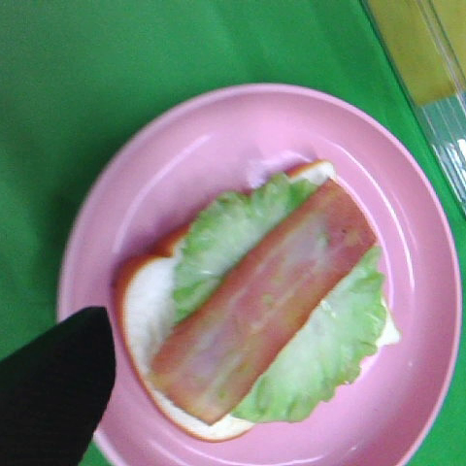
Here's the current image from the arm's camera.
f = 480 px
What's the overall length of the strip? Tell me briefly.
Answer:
close to 12 centimetres
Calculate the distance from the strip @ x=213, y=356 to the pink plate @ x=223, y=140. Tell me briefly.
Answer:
About 10 centimetres.
